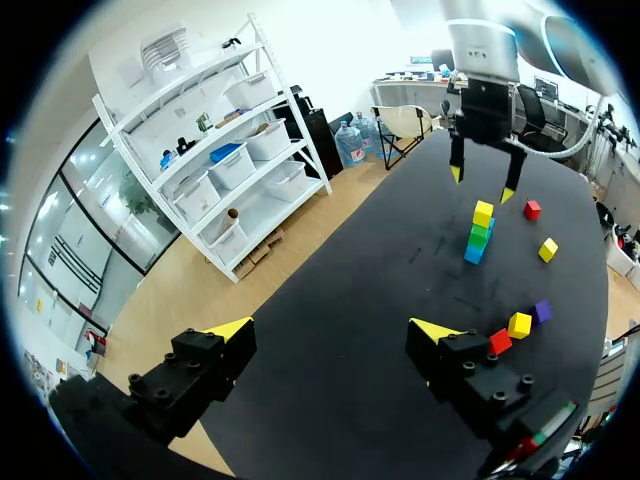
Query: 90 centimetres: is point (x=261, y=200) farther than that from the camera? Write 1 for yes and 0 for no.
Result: 1
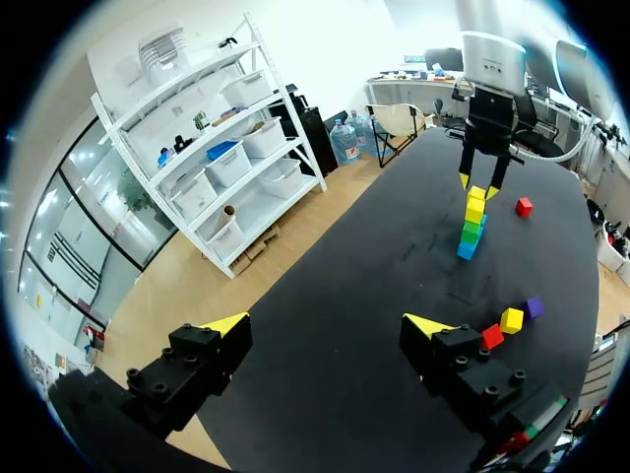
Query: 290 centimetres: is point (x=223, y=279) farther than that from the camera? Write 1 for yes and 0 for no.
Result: 0
